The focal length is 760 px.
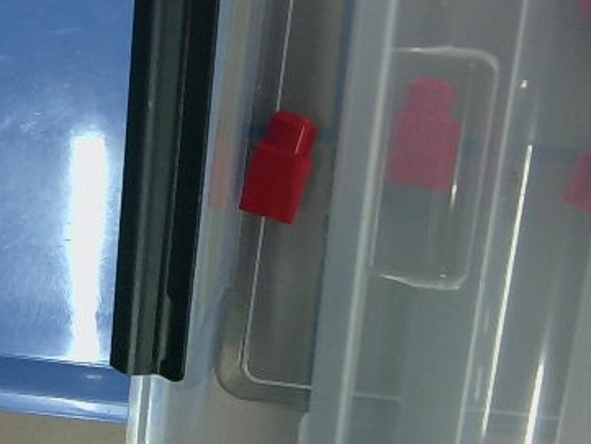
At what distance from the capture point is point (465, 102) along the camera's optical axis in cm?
44.3

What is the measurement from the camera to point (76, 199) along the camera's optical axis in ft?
1.444

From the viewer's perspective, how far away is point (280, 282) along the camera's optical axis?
0.455 meters

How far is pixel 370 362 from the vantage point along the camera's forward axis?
0.466 metres

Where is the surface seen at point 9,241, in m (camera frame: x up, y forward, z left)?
(-0.012, 0.442, 0.172)

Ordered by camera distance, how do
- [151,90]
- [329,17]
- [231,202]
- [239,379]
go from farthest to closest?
[239,379]
[329,17]
[231,202]
[151,90]

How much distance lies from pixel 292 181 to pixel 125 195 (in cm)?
15.5

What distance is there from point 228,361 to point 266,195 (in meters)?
0.115

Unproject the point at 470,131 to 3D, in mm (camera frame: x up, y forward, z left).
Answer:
(51, 446, -100)

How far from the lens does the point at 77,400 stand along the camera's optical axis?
0.439 m

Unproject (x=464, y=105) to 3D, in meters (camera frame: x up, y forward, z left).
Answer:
(0.066, 0.443, -0.095)

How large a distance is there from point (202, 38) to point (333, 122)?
192 mm

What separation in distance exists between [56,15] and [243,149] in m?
0.130

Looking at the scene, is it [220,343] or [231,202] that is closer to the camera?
[231,202]

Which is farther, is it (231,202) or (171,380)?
(231,202)

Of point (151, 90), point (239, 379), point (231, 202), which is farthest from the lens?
point (239, 379)

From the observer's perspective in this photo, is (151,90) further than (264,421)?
No

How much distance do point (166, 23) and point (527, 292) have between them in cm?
29.7

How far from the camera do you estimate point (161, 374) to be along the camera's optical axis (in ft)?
0.892

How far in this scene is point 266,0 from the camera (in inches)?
16.86

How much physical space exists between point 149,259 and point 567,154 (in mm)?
281

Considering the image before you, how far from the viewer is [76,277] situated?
44.8 centimetres

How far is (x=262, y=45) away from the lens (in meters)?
0.433
